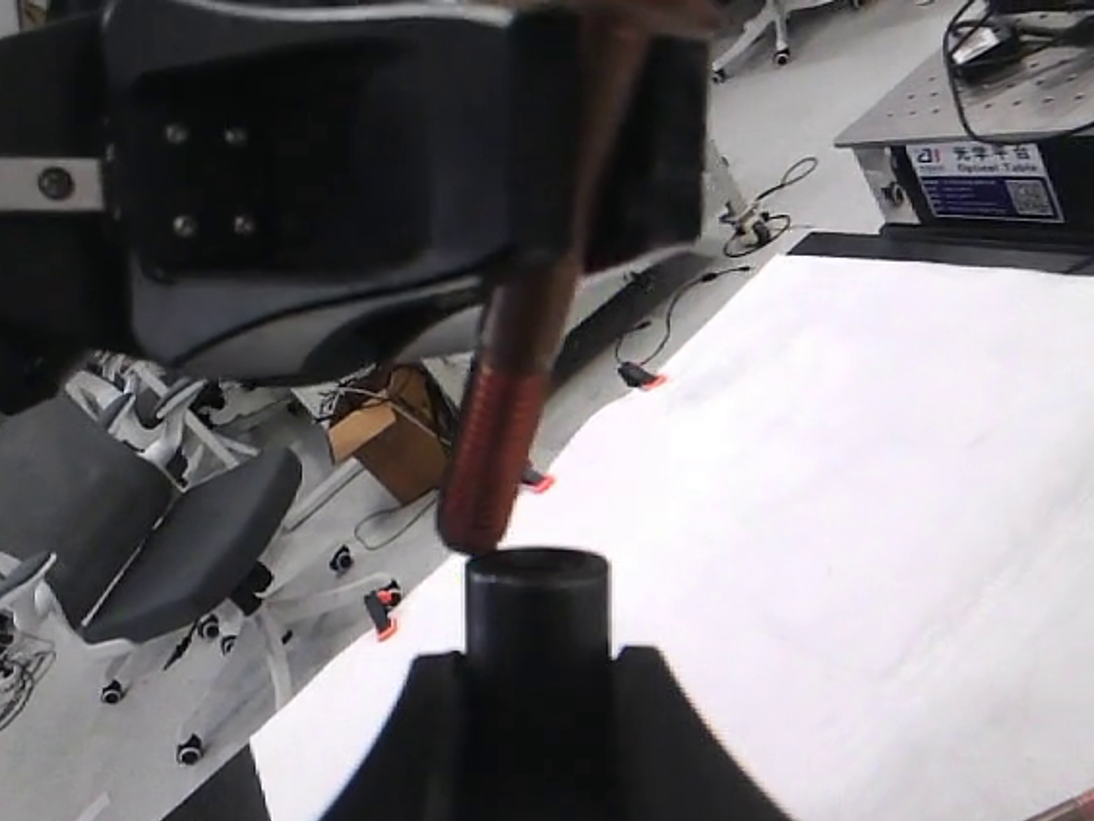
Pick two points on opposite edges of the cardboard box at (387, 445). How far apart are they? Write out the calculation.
Physical size ≈ 34.0 cm
Opposite edges: (373, 383), (401, 502)
Apparent size = sqrt((401 - 373)^2 + (502 - 383)^2) = 122 px
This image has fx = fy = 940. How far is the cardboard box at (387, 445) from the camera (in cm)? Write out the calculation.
Distance from the camera = focal length * physical size / apparent size = 940 * 34.0 / 122 = 262.0 cm
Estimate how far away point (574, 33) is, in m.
0.097
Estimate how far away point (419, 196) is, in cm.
10.8
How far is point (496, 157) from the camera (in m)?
0.102
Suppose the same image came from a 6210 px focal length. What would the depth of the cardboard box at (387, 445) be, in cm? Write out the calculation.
Distance from the camera = focal length * physical size / apparent size = 6210 * 34.0 / 122 = 1730.7 cm
